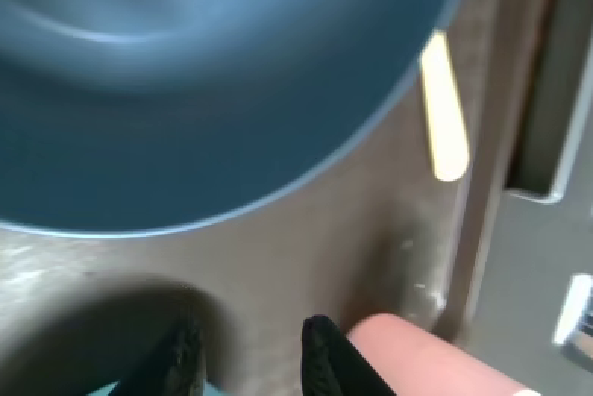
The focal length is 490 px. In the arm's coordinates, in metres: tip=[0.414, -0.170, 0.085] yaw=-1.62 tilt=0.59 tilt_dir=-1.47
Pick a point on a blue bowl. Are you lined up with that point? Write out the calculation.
Blue bowl: at (108, 31)
Going straight down, the gripper lands at: (96, 185)
Gap right in the image: about 0.008 m
Gap up in the image: about 0.049 m
Image right, in the arm's axes = (cos(yaw), sin(yaw)) = (cos(-1.62), sin(-1.62)) = (-0.049, -0.999)
Image up, in the arm's axes = (-sin(yaw), cos(yaw)) = (0.999, -0.049)
Move = gap right * image right + gap up * image up = 0.008 * (-0.049, -0.999) + 0.049 * (0.999, -0.049) = (0.049, -0.010) m
Goal = tip + move = (0.414, -0.170) + (0.049, -0.010) = (0.463, -0.180) m
Distance to move = sqrt(0.049^2 + (-0.010)^2) = 0.050 m
Lined up (within 0.02 m)? 0.050 >= 0.02, so no
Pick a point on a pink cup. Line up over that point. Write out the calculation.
Pink cup: at (440, 378)
Going straight down, the gripper lands at: (96, 185)
Gap right in the image: about 0.134 m
Gap up in the image: about -0.110 m
Image right, in the arm's axes = (cos(yaw), sin(yaw)) = (cos(-1.62), sin(-1.62)) = (-0.049, -0.999)
Image up, in the arm's axes = (-sin(yaw), cos(yaw)) = (0.999, -0.049)
Move = gap right * image right + gap up * image up = 0.134 * (-0.049, -0.999) + (-0.110) * (0.999, -0.049) = (-0.116, -0.128) m
Goal = tip + move = (0.414, -0.170) + (-0.116, -0.128) = (0.298, -0.298) m
Distance to move = sqrt((-0.116)^2 + (-0.128)^2) = 0.173 m
Already lined up (within 0.02 m)? 0.173 >= 0.02, so no
